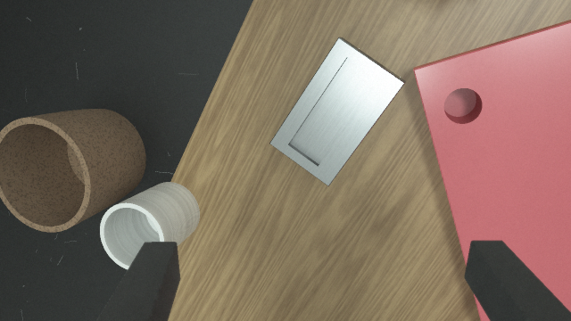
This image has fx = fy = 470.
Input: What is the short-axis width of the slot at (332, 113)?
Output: 2.0 cm
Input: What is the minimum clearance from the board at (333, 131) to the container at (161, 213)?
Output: 6.6 cm
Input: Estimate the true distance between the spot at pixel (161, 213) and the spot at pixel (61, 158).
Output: 9.5 cm
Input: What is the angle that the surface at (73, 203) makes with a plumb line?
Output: 3°
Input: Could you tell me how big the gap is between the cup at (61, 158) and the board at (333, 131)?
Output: 8.6 cm
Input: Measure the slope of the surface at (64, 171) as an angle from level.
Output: 85°
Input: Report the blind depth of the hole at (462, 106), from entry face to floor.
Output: 2.4 cm
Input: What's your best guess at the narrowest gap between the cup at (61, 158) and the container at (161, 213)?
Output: 0.6 cm
